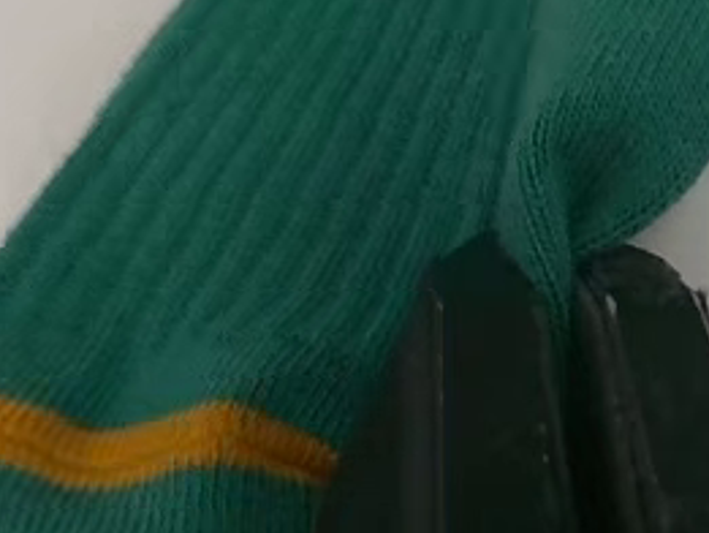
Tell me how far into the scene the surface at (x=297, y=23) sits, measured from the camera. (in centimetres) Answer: About 11.1 centimetres.
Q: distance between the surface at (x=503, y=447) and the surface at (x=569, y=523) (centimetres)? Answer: About 0.6 centimetres.
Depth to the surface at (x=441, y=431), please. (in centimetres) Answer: About 6.7 centimetres.
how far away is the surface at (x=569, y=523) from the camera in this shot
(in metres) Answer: About 0.062 metres.
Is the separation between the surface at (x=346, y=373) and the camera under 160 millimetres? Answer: Yes.
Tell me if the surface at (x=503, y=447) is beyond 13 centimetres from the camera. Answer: No.
